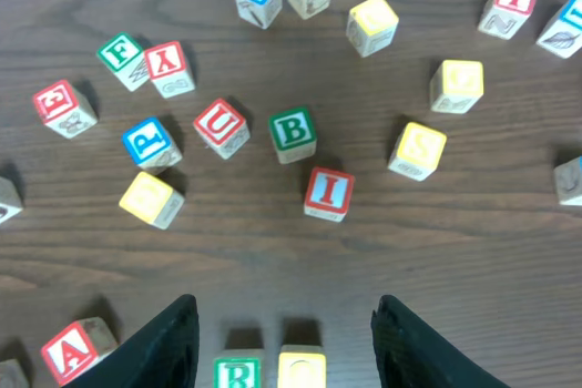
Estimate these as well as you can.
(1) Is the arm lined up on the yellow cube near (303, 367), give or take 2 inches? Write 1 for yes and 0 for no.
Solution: 0
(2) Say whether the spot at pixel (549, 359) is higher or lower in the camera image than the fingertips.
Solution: lower
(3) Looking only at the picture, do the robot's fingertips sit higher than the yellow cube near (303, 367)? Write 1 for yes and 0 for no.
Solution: 1
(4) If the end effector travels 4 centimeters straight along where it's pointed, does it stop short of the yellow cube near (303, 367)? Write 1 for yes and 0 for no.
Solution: 1
